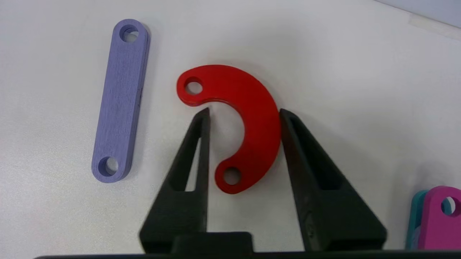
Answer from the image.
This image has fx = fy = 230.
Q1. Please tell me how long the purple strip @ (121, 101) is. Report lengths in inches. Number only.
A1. 3.5

